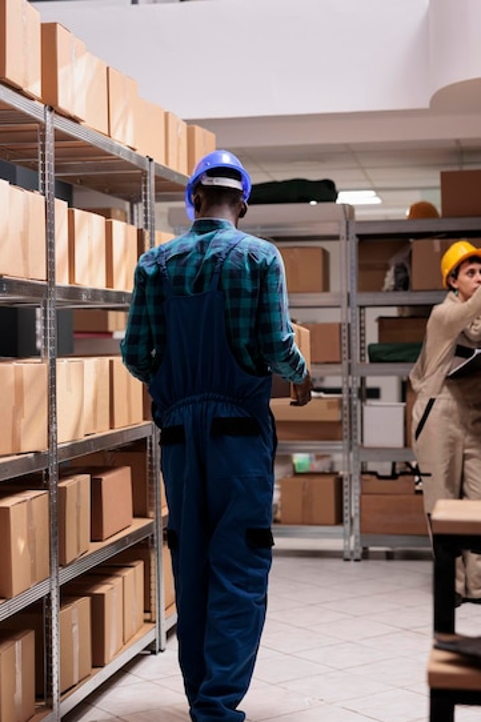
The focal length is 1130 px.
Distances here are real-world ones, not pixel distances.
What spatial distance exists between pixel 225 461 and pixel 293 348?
0.43 metres

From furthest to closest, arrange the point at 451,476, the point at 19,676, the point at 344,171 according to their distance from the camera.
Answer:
the point at 344,171, the point at 451,476, the point at 19,676

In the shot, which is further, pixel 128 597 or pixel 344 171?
pixel 344 171

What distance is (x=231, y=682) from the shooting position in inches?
147

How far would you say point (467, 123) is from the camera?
7973mm

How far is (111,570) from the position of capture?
16.5 ft

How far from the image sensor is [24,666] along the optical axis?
3.83 m

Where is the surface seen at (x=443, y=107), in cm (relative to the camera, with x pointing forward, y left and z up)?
(745, -133, 167)

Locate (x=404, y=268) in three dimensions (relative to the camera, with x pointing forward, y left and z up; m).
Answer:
(7.95, -1.15, 0.65)

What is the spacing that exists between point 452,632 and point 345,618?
3911mm

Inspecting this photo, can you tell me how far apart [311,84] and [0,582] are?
15.8 ft

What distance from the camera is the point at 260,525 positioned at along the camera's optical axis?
3769 millimetres

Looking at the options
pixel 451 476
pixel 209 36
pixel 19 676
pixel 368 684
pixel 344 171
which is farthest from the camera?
pixel 344 171

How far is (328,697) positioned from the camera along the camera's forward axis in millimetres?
4584

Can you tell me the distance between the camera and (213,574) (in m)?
3.77

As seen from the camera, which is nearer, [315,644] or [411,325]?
[315,644]

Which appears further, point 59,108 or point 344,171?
point 344,171

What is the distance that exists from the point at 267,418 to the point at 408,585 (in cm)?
344

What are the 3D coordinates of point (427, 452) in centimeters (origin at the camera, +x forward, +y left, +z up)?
(620, -102, -50)

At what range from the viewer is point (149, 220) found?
541cm

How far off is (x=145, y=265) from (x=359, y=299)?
4167 millimetres

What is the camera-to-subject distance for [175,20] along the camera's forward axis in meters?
7.68

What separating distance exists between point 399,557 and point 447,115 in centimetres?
308
